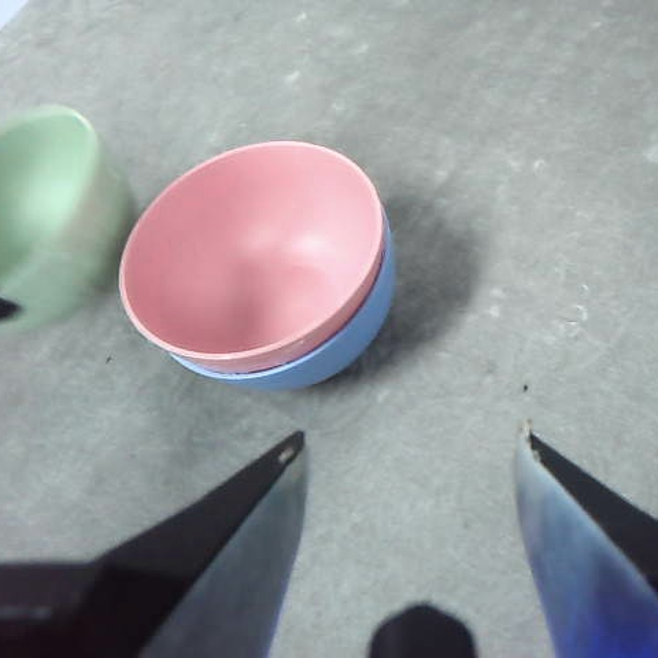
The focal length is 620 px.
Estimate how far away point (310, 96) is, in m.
0.527
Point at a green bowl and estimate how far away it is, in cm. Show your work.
Location: (50, 204)
Edge pixels: (21, 117), (68, 312)
Size in pixels = sqrt((68 - 21)^2 + (312 - 117)^2) = 201 px
Real size: about 14.2 cm
Distance = focal length * real size / size in pixels = 620 * 14.2 / 201 = 43.8 cm
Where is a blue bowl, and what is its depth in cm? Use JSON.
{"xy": [348, 343], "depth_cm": 32.9}
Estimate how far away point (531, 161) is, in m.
0.433
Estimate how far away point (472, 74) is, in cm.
48.9
